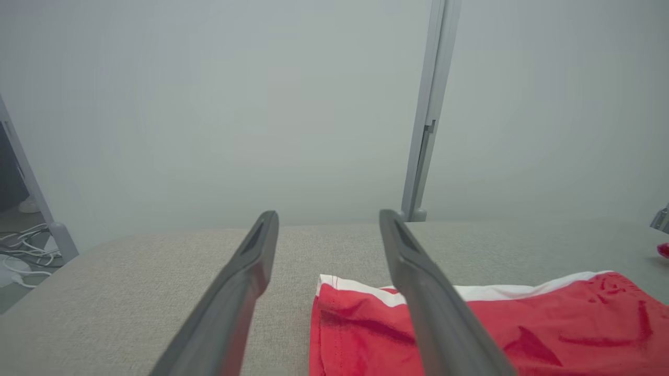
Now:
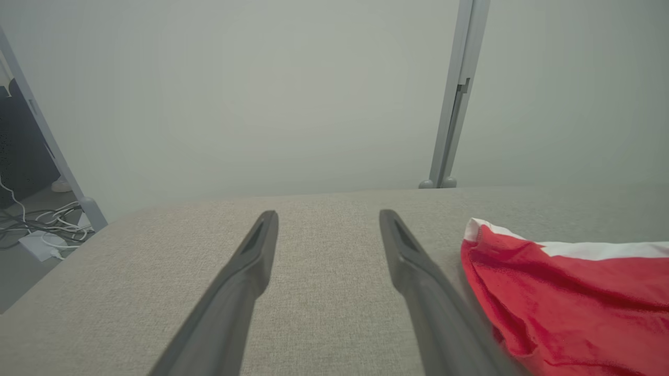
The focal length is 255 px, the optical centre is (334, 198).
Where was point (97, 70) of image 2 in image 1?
[79, 99]
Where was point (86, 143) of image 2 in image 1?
[61, 169]
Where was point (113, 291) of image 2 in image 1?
[81, 327]
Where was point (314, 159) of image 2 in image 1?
[291, 190]
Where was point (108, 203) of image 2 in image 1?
[79, 229]
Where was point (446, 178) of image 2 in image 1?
[417, 210]
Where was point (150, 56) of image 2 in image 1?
[135, 88]
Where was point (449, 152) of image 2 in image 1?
[419, 186]
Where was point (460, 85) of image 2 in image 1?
[427, 126]
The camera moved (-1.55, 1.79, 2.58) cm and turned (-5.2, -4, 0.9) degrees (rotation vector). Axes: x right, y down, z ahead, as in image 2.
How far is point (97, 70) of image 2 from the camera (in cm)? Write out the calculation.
Same point in image 1: (79, 99)
Lens distortion: too large to triangulate
Depth by eye ~ 52.8 cm
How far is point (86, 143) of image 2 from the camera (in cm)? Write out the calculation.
Same point in image 1: (61, 169)
Lens distortion: too large to triangulate
Depth by eye ~ 60.2 cm
